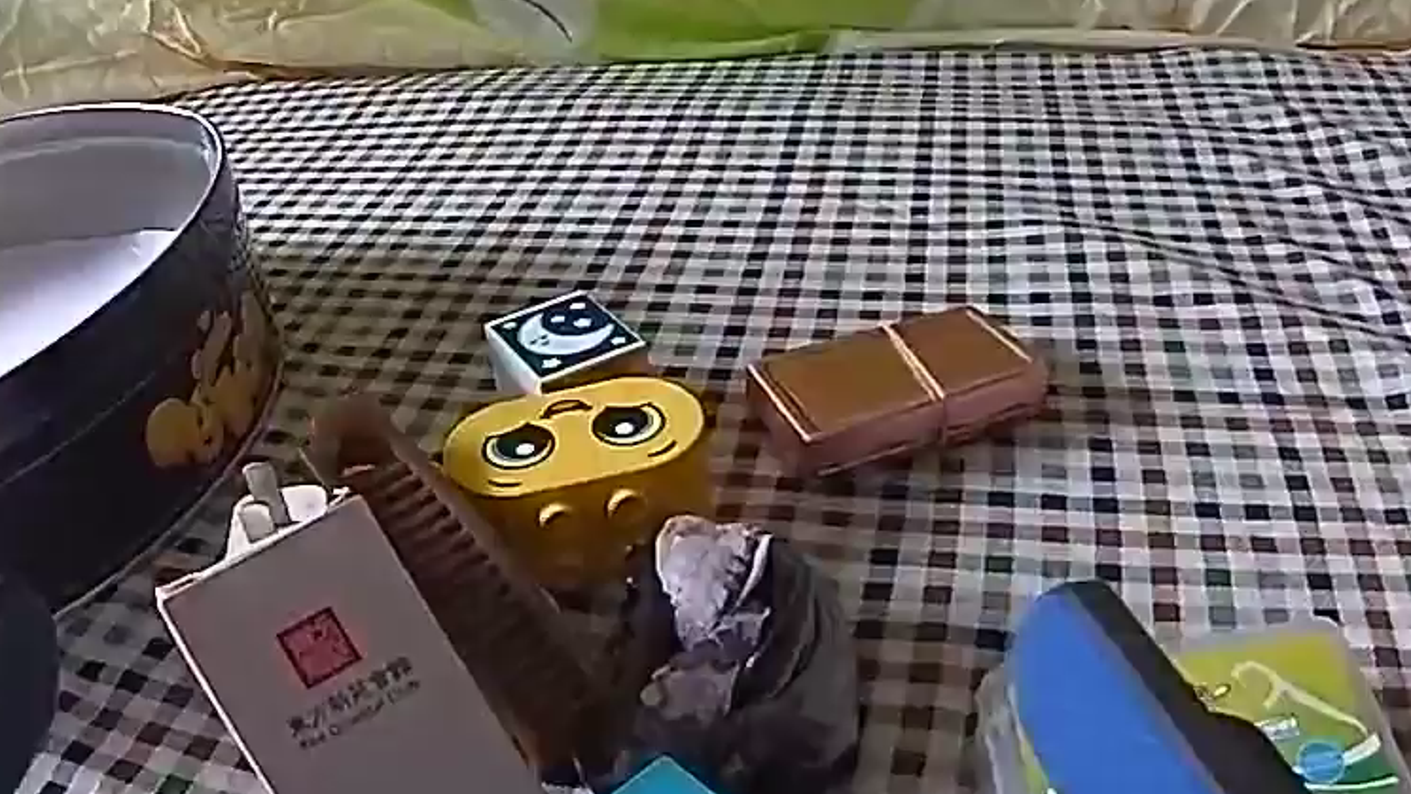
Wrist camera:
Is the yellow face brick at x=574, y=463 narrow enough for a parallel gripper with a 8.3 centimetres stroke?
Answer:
Yes.
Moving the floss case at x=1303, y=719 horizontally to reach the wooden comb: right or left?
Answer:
Left.
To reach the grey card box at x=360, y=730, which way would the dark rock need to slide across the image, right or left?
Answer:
Left.
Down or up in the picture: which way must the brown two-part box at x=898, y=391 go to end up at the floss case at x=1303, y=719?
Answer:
Down.
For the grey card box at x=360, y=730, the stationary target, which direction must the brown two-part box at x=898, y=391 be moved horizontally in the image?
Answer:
Left.
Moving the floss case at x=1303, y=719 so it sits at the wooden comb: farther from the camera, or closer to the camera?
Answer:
Farther.
